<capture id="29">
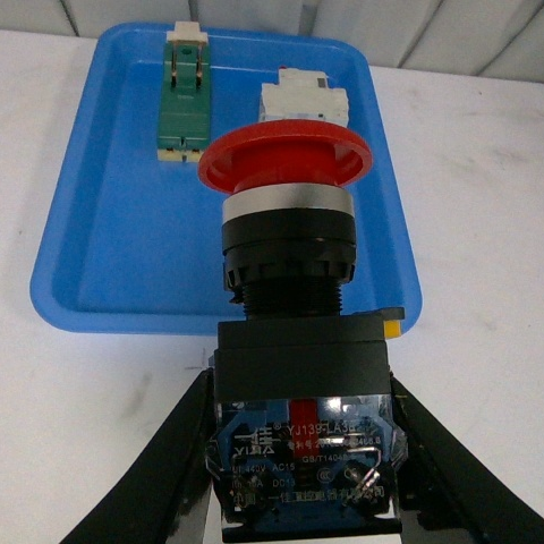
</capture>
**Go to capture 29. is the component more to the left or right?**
left

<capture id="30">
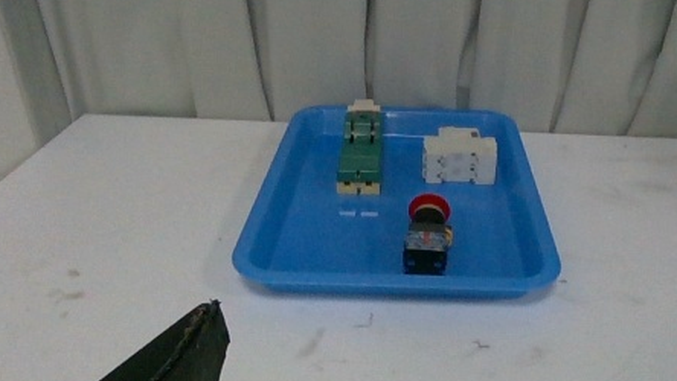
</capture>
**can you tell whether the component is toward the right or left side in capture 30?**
right

